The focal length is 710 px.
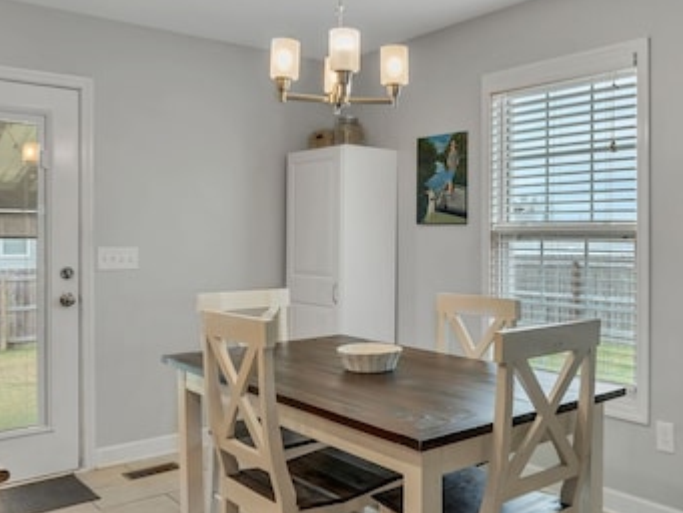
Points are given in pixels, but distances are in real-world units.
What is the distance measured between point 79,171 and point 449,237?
2017 mm

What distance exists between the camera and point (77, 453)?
12.8 feet

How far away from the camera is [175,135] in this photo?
13.7ft

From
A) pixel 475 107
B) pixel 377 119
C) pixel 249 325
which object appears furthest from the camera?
pixel 377 119

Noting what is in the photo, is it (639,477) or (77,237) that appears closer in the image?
(639,477)

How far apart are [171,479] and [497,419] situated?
7.92 ft

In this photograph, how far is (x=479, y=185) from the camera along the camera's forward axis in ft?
12.2

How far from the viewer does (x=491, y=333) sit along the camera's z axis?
2.91m

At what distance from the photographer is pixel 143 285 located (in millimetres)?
4102

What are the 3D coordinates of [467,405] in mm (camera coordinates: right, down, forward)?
(362, 424, 1989)

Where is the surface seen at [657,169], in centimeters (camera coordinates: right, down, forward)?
(135, -37, 287)

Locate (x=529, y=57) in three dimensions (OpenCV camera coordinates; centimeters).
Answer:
(94, -99, 342)

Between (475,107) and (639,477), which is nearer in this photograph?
(639,477)

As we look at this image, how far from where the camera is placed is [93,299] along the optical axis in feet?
12.9

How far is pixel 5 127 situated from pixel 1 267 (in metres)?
0.70

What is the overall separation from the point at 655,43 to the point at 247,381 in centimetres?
217

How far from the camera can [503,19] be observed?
3563mm

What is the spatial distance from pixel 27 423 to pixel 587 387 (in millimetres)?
2965

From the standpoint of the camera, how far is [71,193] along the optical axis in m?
3.86

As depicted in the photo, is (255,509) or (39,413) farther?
(39,413)

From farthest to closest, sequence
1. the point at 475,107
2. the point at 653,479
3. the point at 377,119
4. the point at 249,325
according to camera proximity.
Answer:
the point at 377,119
the point at 475,107
the point at 653,479
the point at 249,325

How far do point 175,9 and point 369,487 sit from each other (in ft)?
8.77

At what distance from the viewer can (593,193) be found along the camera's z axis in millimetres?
3166
